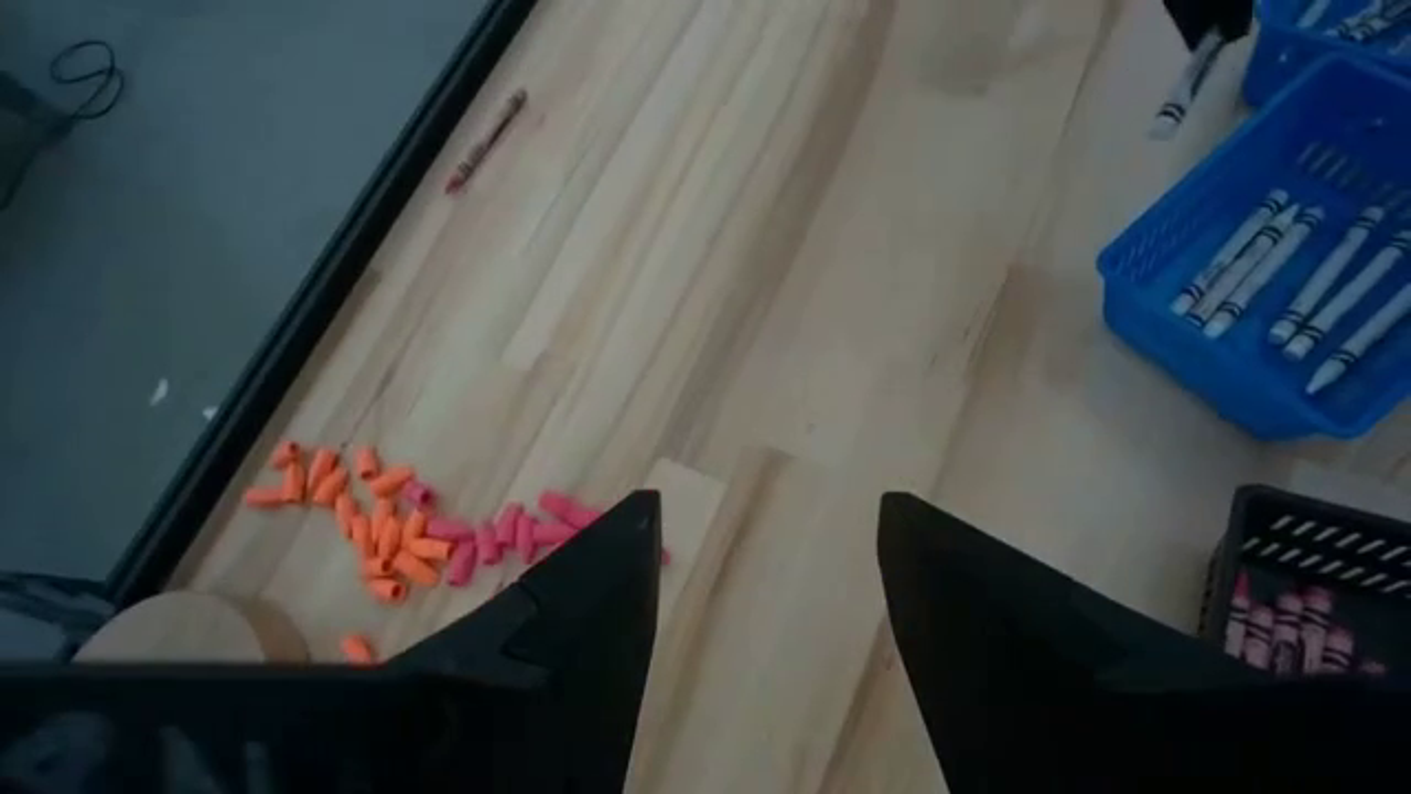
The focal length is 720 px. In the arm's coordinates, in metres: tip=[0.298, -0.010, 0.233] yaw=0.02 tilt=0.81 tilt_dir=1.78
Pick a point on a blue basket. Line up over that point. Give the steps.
Blue basket: pixel (1345, 109)
Where the gripper would land: (835, 670)
Gap right in the image ≈ 0.250 m
Gap up in the image ≈ 0.232 m
Image right, in the arm's axes = (cos(yaw), sin(yaw)) = (cos(0.02), sin(0.02)) = (1.000, 0.020)
Image up, in the arm's axes = (-sin(yaw), cos(yaw)) = (-0.020, 1.000)
Move = gap right × image right + gap up × image up = 0.250 × (1.000, 0.020) + 0.232 × (-0.020, 1.000) = (0.245, 0.237) m
Goal = tip + move = (0.298, -0.010) + (0.245, 0.237) = (0.543, 0.227) m
Distance to move = √(0.245² + 0.237²) = 0.341 m
Lined up before the move (within 0.02 m)? 0.341 ≥ 0.02, so no
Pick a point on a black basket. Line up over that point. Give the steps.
Black basket: pixel (1301, 541)
Where the gripper would land: (835, 670)
Gap right in the image ≈ 0.181 m
Gap up in the image ≈ 0.040 m
Image right, in the arm's axes = (cos(yaw), sin(yaw)) = (cos(0.02), sin(0.02)) = (1.000, 0.020)
Image up, in the arm's axes = (-sin(yaw), cos(yaw)) = (-0.020, 1.000)
Move = gap right × image right + gap up × image up = 0.181 × (1.000, 0.020) + 0.040 × (-0.020, 1.000) = (0.180, 0.044) m
Goal = tip + move = (0.298, -0.010) + (0.180, 0.044) = (0.478, 0.034) m
Distance to move = √(0.180² + 0.044²) = 0.185 m
Lined up before the move (within 0.02 m)? 0.185 ≥ 0.02, so no
